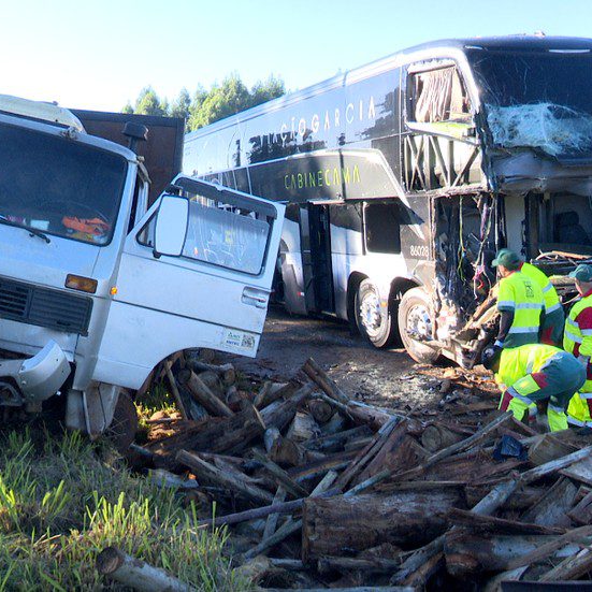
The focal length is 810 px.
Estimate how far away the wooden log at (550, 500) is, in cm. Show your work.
Edge pixels: (562, 476), (548, 527)
True size ≈ 29.8 cm
Apparent size = √((562 - 548)² + (527 - 476)²) = 53 px
Distance = focal length · true size / apparent size = 810 · 29.8 / 53 = 455.4 cm
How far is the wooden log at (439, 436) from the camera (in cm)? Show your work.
Edge pixels: (424, 447), (462, 434)
True size ≈ 28.6 cm
Apparent size = √((462 - 424)² + (447 - 434)²) = 40 px
Distance = focal length · true size / apparent size = 810 · 28.6 / 40 = 579.1 cm
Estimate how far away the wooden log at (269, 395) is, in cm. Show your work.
Edge pixels: (256, 407), (286, 382)
True size ≈ 33.2 cm
Apparent size = √((286 - 256)² + (407 - 382)²) = 39 px
Distance = focal length · true size / apparent size = 810 · 33.2 / 39 = 689.5 cm
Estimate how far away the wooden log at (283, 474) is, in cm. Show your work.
Edge pixels: (256, 453), (302, 497)
True size ≈ 39.5 cm
Apparent size = √((302 - 256)² + (497 - 453)²) = 64 px
Distance = focal length · true size / apparent size = 810 · 39.5 / 64 = 499.9 cm
